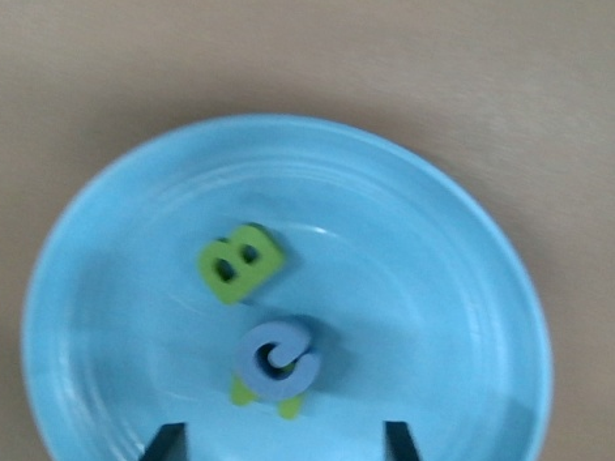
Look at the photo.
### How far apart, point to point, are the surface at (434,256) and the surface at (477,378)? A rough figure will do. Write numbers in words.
forty-nine millimetres

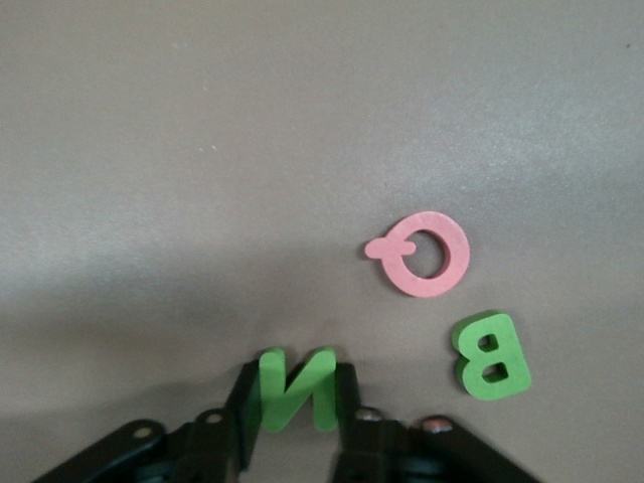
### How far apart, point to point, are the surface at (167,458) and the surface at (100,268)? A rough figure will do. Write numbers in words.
eighty-eight millimetres

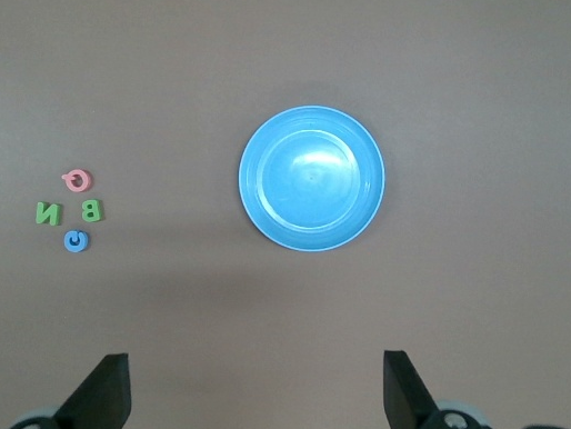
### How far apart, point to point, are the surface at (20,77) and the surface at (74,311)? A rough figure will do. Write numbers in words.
three hundred forty-eight millimetres

